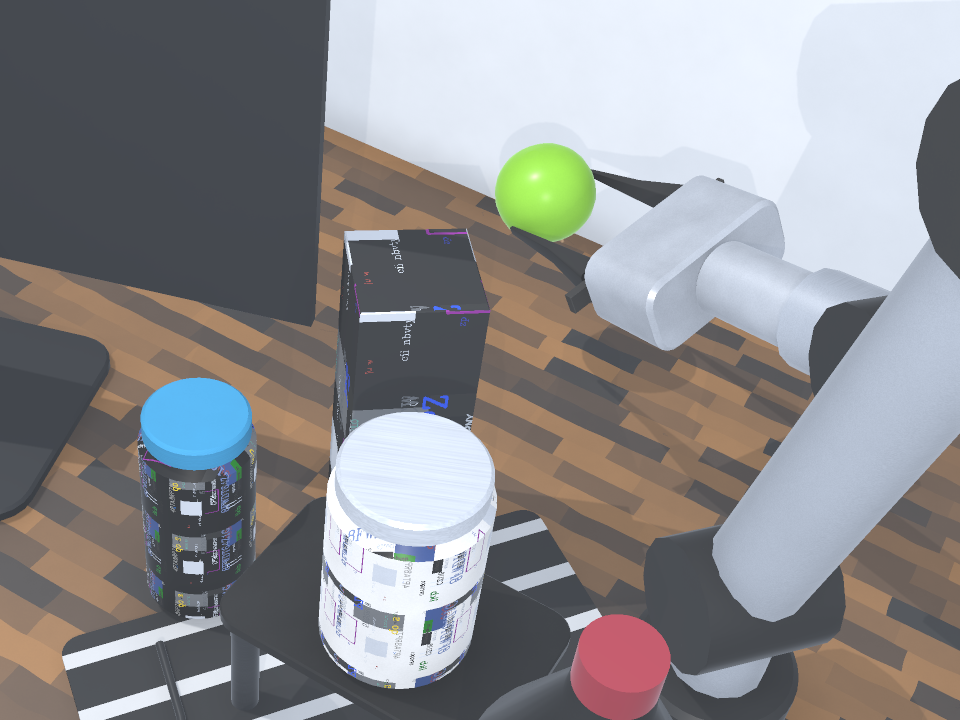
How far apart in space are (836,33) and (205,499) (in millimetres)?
519

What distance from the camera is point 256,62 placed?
2.218ft

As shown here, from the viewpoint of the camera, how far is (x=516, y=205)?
34.88 inches

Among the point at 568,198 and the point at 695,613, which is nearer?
the point at 695,613

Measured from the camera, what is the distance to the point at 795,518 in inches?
24.83

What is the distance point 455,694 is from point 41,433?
35.3 cm

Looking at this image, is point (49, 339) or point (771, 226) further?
point (49, 339)

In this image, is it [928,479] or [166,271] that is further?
[928,479]

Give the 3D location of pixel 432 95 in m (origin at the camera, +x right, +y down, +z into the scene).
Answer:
(-0.039, -0.216, 1.116)

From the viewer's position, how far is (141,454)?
723 millimetres

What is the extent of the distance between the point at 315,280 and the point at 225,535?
0.491 ft

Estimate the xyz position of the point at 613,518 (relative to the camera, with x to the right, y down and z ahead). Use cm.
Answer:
(8.8, 10.4, 90.0)

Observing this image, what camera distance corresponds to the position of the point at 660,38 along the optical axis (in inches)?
38.72

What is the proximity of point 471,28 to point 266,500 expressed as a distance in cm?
41.4

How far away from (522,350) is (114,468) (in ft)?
1.00

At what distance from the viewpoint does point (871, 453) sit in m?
0.57

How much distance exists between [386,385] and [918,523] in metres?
0.41

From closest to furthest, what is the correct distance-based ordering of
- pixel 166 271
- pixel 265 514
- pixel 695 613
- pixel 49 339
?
pixel 695 613 → pixel 166 271 → pixel 265 514 → pixel 49 339

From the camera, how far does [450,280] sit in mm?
728

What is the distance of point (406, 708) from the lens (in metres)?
0.68

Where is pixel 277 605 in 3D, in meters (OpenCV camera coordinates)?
(-0.106, 0.128, 0.716)

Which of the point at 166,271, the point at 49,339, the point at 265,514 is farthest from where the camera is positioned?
the point at 49,339

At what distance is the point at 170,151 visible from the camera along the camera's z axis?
0.72m
